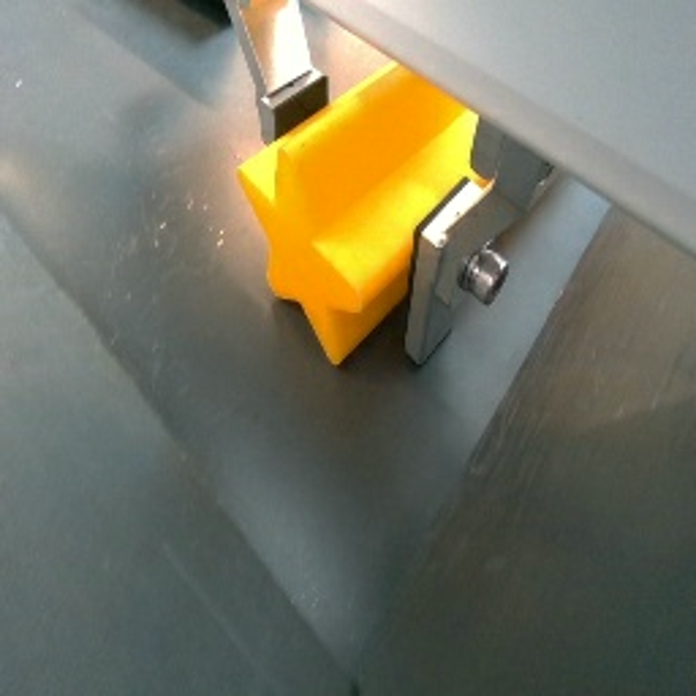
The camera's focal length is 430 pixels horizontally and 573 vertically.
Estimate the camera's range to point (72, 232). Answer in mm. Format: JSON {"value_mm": 166}
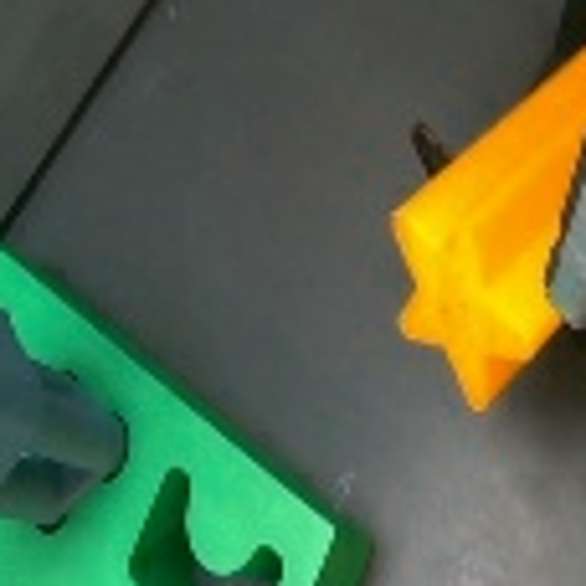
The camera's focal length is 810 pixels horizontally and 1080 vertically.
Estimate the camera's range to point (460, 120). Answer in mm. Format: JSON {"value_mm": 378}
